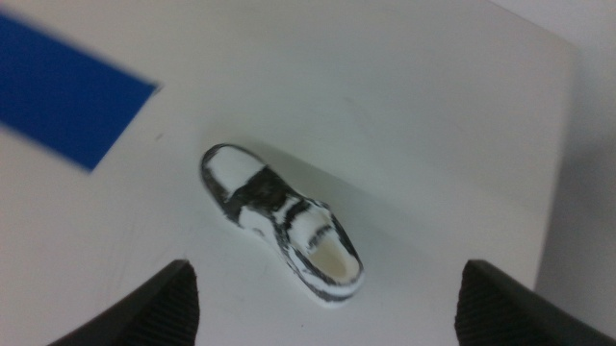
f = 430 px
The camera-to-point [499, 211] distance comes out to 41.8cm.
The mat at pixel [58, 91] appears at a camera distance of 37.6cm.
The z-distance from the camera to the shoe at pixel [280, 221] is 31.8cm.
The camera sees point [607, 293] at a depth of 49.3cm.
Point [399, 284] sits 37.1cm from the camera.
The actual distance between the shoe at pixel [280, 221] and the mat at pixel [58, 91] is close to 22.9cm.
